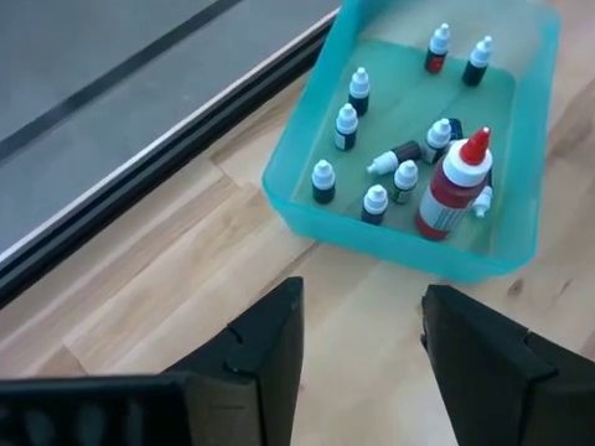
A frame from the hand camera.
Which sideways direction should the gripper take to stay clear of the larger red bottle?
Answer:
left
To end up at the teal tray seen at 382,30, does the larger red bottle have to move farther from the camera or closer to it?
Answer:
farther
Judging by the photo, are the gripper fingertips left of the teal tray seen at 382,30 or right of it?
Answer:
left
In which vertical direction within the image would the gripper move away from the teal tray seen at 382,30?
Answer:
down
For moving the larger red bottle to the teal tray seen at 382,30, state the direction in the image: up or down.
Answer:
up
